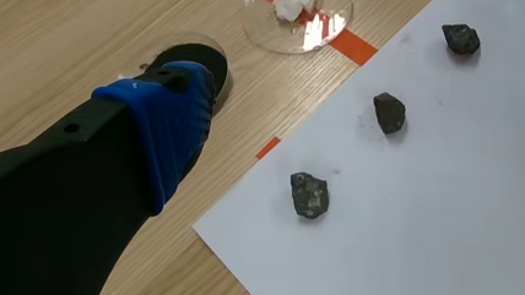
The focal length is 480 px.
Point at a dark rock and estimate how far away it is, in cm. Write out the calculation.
Pixel: (308, 190)
Edge pixels: (309, 174), (309, 218)
Apparent size = 218 − 174 = 44 px
True size ≈ 2.7 cm
Depth = focal length × true size ÷ apparent size = 480 × 2.7 ÷ 44 = 29.5 cm
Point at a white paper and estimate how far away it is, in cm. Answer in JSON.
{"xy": [455, 251], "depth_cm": 28.0}
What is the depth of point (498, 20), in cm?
37.1
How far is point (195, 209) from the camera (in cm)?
31.3
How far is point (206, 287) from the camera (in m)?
0.28
